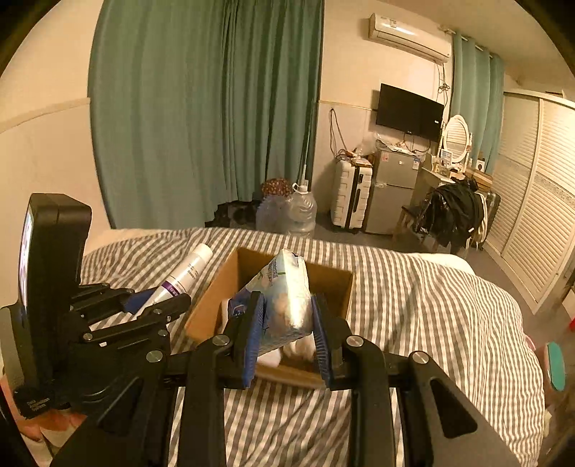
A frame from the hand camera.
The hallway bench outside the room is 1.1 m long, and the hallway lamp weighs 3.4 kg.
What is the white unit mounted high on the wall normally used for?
It is an air conditioner, used to cool the air in a room.

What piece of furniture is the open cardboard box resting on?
A bed with striped bedding

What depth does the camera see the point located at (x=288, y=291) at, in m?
0.12

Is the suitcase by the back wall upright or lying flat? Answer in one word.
Upright

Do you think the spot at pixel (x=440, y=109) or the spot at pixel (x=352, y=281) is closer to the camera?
spot at pixel (x=352, y=281)

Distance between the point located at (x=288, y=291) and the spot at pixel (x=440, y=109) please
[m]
2.51

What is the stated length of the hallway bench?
The hallway bench is stated to be 1.1 m long.

